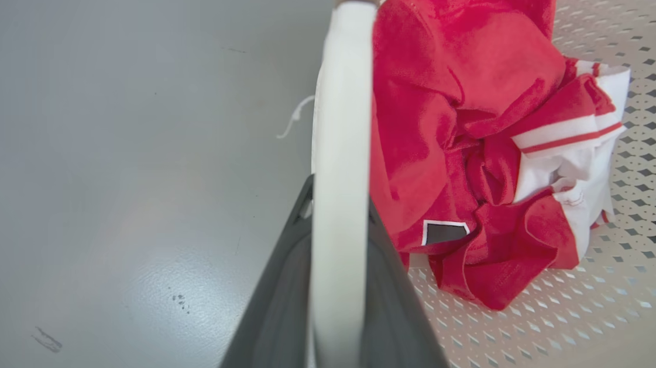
the camera and the spot at pixel 285,18 less than 20 inches apart?
1: No
2: Yes
2
the camera and the spot at pixel 445,224 less than 20 inches apart?
1: Yes
2: No
1
the camera and the spot at pixel 393,97 less than 10 inches apart?
1: Yes
2: No
1
the camera and the spot at pixel 515,253 less than 20 inches apart?
1: No
2: Yes
2
the camera and the spot at pixel 428,147 less than 10 inches apart?
1: No
2: Yes
2
the camera and the spot at pixel 426,160 less than 3 inches apart?
1: No
2: Yes
1
